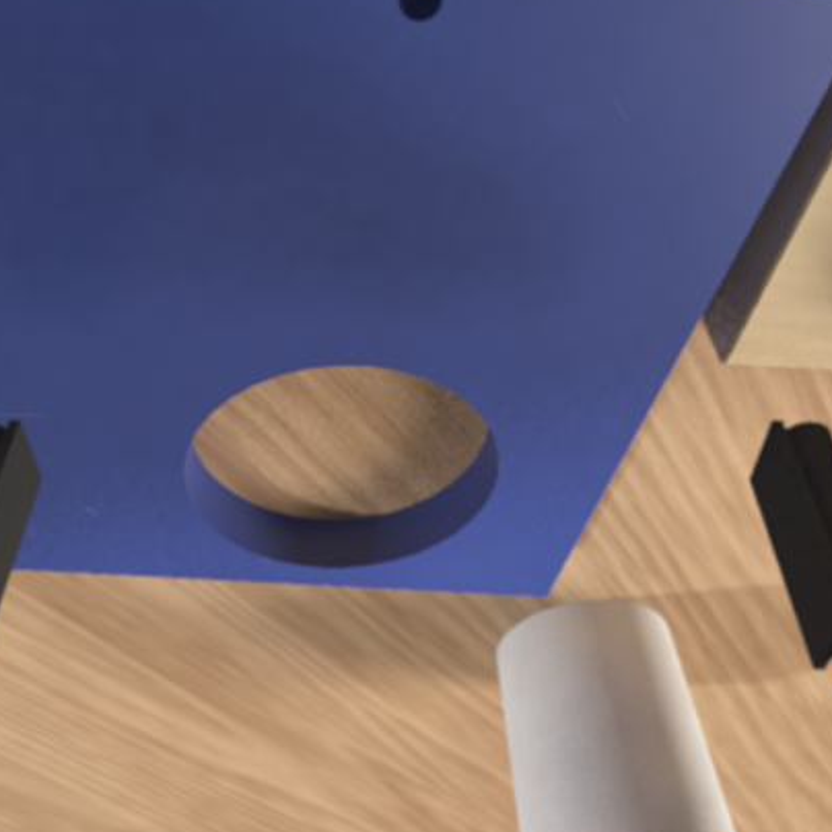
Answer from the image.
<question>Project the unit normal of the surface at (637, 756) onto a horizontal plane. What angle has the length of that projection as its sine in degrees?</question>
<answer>89</answer>
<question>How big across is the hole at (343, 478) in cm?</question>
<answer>5.2</answer>
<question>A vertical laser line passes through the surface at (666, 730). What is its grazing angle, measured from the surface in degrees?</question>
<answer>2</answer>
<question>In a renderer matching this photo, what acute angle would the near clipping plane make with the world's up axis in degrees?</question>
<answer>43</answer>
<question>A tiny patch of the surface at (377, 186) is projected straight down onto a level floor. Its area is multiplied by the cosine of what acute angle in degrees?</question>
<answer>0</answer>
